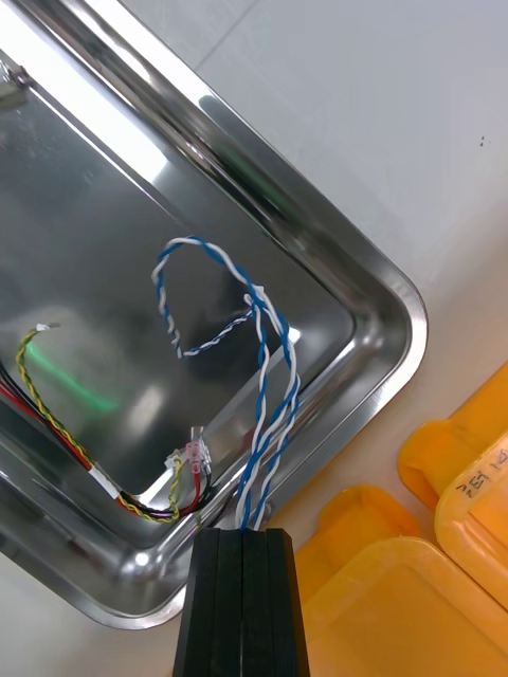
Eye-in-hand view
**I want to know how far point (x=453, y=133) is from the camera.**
228 millimeters.

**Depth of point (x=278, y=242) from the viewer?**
234 millimeters.

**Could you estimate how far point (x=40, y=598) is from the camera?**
266 millimeters.

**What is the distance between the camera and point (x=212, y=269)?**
236 millimeters.

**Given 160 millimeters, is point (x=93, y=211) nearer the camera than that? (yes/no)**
No.

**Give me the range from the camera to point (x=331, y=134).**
227 millimeters.

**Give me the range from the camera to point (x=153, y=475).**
253 millimeters.

